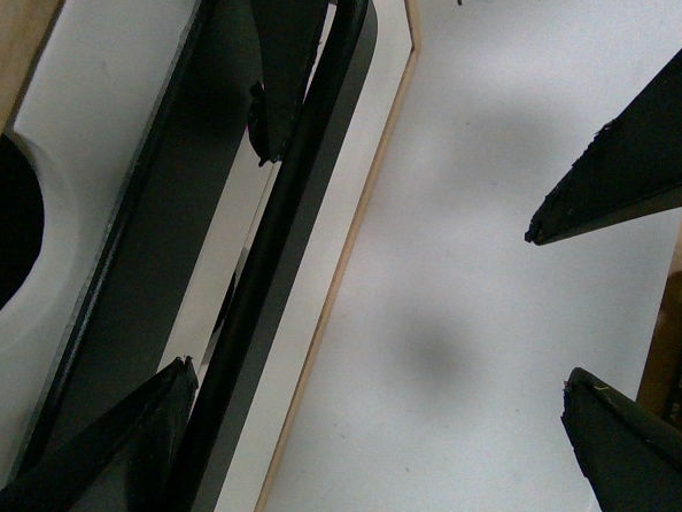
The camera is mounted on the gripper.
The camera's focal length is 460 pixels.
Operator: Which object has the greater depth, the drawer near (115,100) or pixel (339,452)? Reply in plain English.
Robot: The farther one is pixel (339,452).
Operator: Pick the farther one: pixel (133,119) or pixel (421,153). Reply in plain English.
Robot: Pixel (421,153), I'd say.
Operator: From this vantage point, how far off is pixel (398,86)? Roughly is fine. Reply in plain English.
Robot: Around 28 centimeters.
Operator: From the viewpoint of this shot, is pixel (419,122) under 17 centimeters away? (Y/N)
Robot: N.
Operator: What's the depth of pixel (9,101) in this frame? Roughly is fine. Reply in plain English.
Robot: Approximately 7 centimeters.
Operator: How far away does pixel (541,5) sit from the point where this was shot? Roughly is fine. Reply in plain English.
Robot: 28 centimeters, roughly.
